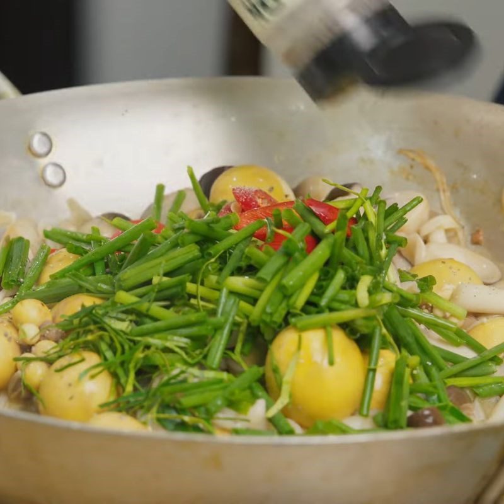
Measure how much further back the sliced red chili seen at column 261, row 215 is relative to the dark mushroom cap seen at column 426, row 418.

~6.6 cm.

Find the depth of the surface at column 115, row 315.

~41.9 cm.

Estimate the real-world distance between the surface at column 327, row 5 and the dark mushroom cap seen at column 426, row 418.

~17.4 cm.

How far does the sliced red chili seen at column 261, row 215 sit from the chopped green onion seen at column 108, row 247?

~5.9 cm.

